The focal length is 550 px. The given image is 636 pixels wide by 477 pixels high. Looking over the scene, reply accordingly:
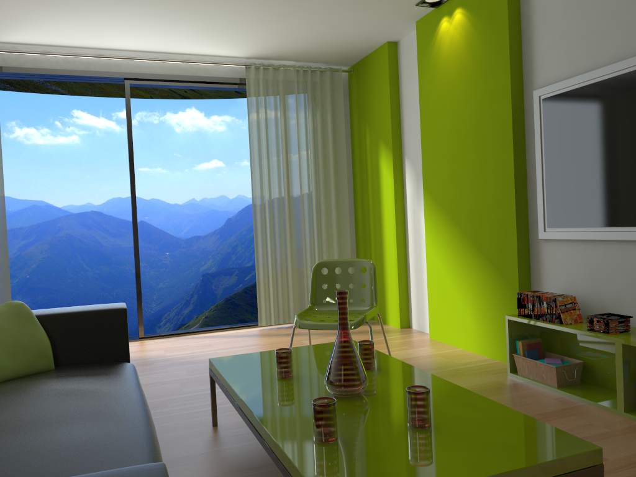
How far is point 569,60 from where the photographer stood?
10.6 ft

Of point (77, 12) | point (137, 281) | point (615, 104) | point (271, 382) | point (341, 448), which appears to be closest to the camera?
point (341, 448)

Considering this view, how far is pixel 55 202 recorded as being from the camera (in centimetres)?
1038

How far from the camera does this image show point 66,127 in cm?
1047

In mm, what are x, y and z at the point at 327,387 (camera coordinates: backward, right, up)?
(-2092, 34, -567)

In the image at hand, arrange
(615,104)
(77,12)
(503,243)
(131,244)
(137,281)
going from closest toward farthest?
(615,104)
(503,243)
(77,12)
(137,281)
(131,244)

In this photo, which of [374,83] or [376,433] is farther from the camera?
[374,83]

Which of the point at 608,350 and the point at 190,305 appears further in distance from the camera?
the point at 190,305

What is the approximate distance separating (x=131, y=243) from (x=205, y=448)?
907 centimetres

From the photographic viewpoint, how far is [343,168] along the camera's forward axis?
5694 mm

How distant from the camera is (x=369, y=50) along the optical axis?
17.3 ft

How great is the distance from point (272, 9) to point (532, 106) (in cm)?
202

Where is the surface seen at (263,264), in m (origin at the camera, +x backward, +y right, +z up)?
(-5.39, -0.54, -0.26)

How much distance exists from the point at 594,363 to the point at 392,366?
1397 mm

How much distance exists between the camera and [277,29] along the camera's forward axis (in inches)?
180

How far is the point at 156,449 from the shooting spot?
1730 millimetres

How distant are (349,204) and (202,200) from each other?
6.14 meters

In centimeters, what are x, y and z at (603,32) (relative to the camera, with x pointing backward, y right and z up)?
(-299, 155, 112)

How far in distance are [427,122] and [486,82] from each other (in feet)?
2.55

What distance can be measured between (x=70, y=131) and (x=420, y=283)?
8310 mm

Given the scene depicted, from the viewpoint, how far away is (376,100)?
5288mm

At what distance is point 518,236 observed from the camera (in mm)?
3574

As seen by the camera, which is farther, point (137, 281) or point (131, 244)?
point (131, 244)
